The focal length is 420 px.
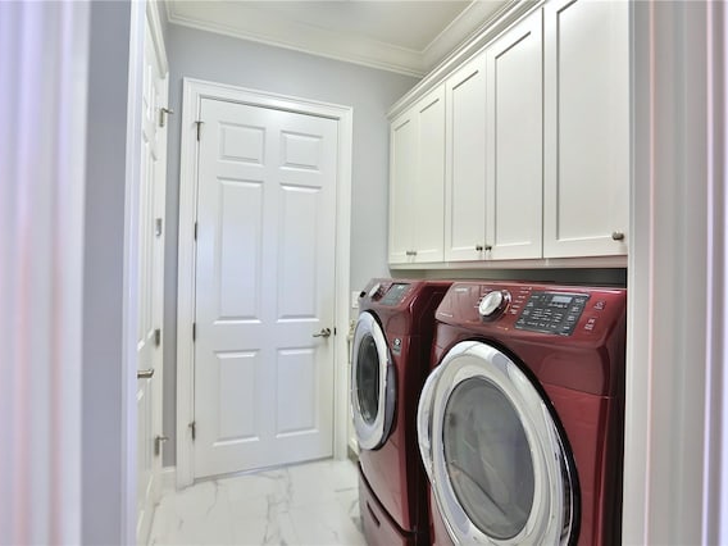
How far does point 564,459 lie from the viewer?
898 millimetres

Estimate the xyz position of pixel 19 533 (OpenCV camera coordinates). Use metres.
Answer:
(-0.31, 0.23, 0.39)

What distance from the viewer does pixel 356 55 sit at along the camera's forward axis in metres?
2.69

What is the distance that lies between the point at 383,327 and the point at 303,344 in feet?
3.42

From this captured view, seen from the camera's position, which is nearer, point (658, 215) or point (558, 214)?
point (658, 215)

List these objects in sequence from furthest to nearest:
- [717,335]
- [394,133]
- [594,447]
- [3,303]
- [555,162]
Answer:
[394,133] → [555,162] → [594,447] → [717,335] → [3,303]

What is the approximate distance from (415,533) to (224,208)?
189 cm

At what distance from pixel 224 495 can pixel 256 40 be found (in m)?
2.56

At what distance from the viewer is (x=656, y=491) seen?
0.61 m

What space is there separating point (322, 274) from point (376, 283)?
2.41 feet

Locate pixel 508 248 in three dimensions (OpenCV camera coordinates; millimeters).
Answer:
(598, -104, 1725)

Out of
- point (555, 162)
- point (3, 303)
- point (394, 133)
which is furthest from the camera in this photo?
point (394, 133)

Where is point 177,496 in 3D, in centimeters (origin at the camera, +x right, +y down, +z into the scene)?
(-99, 119, 229)

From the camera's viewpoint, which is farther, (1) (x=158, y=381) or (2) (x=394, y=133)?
(2) (x=394, y=133)

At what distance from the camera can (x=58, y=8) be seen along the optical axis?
0.40 metres

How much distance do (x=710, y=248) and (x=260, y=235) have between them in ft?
7.40

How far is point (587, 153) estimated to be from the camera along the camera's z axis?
1350 mm

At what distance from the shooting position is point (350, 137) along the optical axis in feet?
8.91

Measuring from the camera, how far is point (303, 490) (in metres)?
2.35

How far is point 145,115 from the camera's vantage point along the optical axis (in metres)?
1.67

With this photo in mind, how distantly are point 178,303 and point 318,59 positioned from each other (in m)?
1.69

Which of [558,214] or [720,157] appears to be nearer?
[720,157]

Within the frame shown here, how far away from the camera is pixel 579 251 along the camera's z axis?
4.54ft
